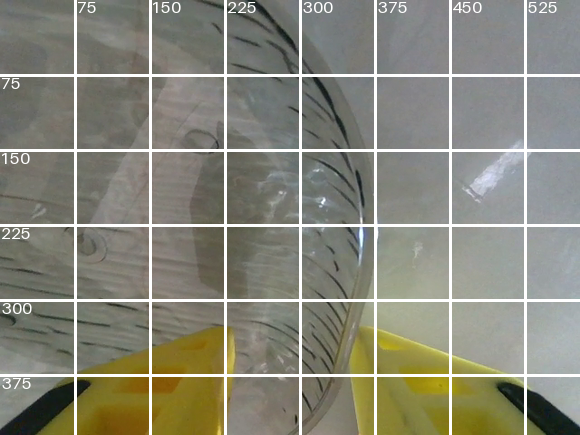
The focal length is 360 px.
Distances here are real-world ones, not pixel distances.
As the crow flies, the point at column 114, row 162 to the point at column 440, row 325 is 9.9 centimetres.
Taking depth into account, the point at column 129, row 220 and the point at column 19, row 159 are 2.9 centimetres apart.
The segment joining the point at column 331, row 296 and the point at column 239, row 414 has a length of 5.9 centimetres.
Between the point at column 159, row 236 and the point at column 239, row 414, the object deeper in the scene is the point at column 239, row 414.
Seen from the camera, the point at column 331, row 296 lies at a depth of 9.9 centimetres.
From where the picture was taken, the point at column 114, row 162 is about 8.5 centimetres away.
